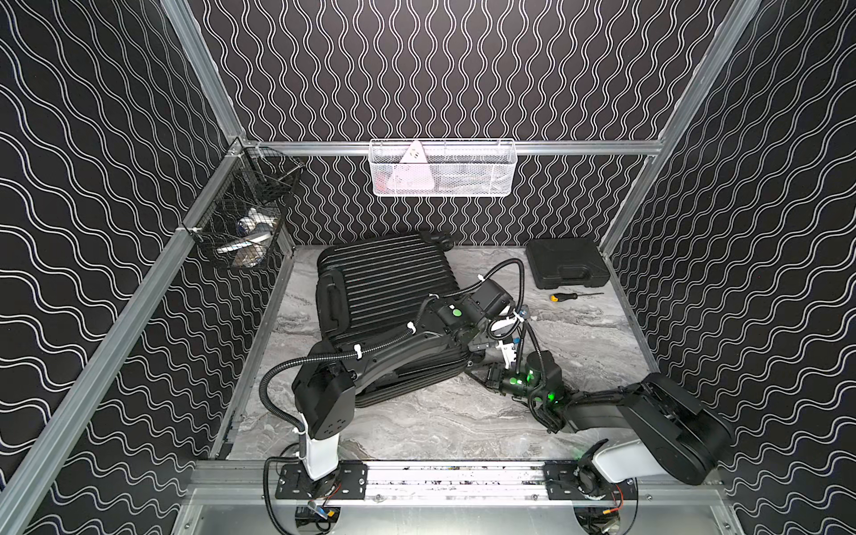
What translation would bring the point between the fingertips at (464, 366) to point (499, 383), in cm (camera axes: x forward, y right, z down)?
-8.0, 7.0, 1.8
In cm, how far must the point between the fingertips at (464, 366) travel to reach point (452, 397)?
11.1
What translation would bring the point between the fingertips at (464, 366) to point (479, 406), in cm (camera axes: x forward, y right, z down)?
3.7, 4.2, 11.5
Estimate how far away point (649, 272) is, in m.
1.025
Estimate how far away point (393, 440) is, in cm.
81.7
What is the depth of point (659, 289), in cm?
97.2
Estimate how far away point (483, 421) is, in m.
0.848
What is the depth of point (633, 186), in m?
1.059
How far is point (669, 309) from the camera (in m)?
0.925
